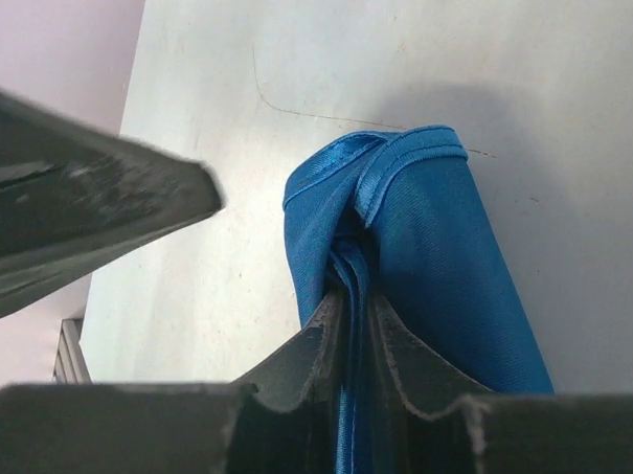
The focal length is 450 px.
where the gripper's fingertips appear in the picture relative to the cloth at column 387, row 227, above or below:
below
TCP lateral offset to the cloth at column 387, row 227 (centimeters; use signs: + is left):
-1.0
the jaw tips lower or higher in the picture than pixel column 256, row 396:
higher
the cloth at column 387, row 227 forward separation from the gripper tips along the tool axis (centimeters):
0.6
